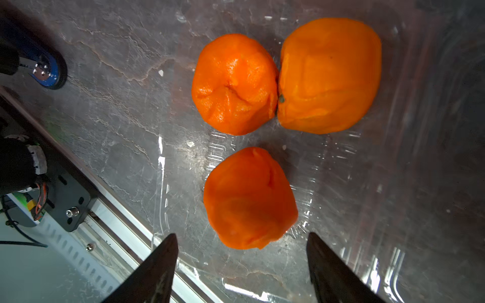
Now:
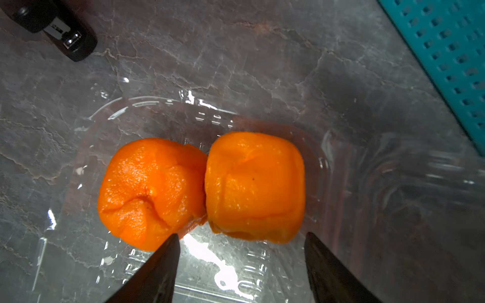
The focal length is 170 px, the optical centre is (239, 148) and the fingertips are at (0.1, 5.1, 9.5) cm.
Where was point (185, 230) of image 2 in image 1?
[262, 113]
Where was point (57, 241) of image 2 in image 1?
[152, 129]
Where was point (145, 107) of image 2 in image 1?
[212, 5]
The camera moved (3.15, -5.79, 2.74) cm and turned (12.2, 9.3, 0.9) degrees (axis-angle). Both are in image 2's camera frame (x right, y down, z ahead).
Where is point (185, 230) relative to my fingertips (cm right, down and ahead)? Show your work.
In image 1: (262, 113)
Lens distortion: small, but non-square pixels can throw off triangulation
Depth by eye ~ 11.0 cm
Right of the camera ~ -3.5 cm
Down from the camera ~ 4.9 cm
From the fingertips = (right, down, depth) - fingertips = (-3.5, 4.9, 11.0) - (0.1, 5.1, 9.5) = (-3.6, -0.2, 1.5) cm
Between the fingers? maybe
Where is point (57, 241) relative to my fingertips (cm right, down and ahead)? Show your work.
In image 1: (152, 129)
Lens distortion: small, but non-square pixels can throw off triangulation
Depth by eye ~ 15.6 cm
Right of the camera ~ -16.7 cm
Down from the camera ~ 8.0 cm
From the fingertips = (right, down, depth) - fingertips = (-16.7, 8.0, 15.6) - (0.1, 5.1, 9.5) = (-16.8, 2.9, 6.1) cm
Between the fingers? no
